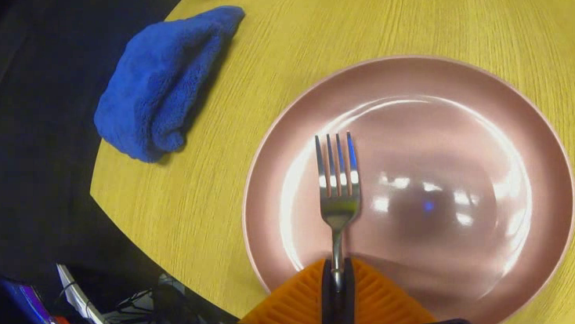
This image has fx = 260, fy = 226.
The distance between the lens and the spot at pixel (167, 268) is 21 cm.
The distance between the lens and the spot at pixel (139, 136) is 19 cm.
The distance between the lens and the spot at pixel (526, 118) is 9 cm.
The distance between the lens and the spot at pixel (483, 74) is 10 cm.
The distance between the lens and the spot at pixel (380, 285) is 10 cm.
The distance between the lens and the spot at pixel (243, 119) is 20 cm.
